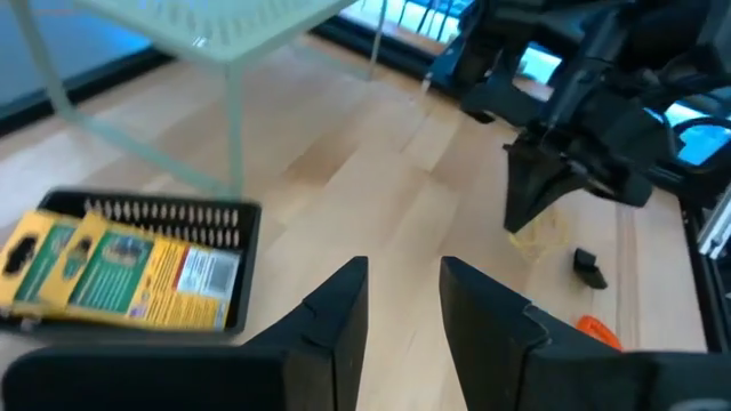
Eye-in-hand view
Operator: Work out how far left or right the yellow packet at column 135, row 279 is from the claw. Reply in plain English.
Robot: Looks like 0.18 metres to the left.
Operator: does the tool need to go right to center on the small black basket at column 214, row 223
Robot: no
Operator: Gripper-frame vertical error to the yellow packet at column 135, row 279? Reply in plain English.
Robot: 0.08 metres down in the tool frame.
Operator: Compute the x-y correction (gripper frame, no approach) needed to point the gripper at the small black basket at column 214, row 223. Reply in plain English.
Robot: It's 0.14 metres to the left and 0.06 metres down in the gripper's frame.
